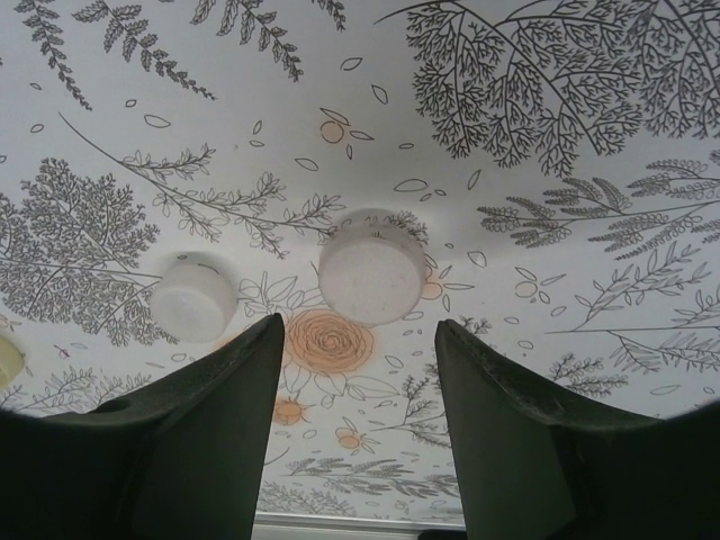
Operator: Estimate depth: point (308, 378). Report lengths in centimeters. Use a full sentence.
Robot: Point (308, 378) appears at a camera distance of 21.0 cm.
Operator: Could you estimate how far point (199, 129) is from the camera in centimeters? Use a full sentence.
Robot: Point (199, 129) is at a depth of 14.7 cm.
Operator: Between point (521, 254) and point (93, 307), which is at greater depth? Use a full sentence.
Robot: Of point (521, 254) and point (93, 307), the one with the larger depth is point (93, 307).
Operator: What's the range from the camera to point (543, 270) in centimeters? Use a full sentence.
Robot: In this image, the depth of point (543, 270) is roughly 16.6 cm.
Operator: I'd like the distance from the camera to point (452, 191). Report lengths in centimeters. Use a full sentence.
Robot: The depth of point (452, 191) is 15.2 cm.
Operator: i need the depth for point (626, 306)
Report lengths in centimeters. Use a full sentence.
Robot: Point (626, 306) lies at roughly 17.2 cm from the camera.
